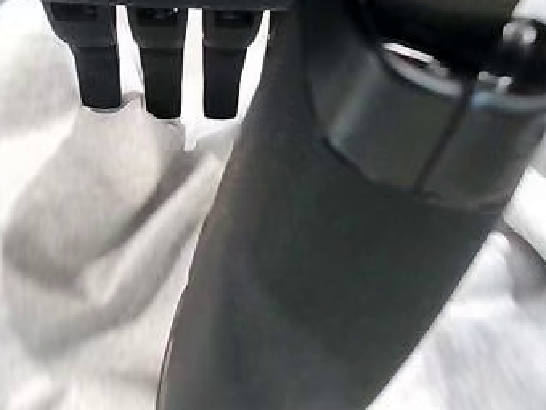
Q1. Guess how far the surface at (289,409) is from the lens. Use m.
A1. 0.10 meters

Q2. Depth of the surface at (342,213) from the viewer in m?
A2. 0.07 meters

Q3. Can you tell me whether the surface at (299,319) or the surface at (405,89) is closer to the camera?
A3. the surface at (405,89)

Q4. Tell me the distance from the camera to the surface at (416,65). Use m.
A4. 0.06 meters

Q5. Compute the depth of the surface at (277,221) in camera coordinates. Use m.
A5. 0.07 meters

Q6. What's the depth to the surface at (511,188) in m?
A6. 0.07 meters

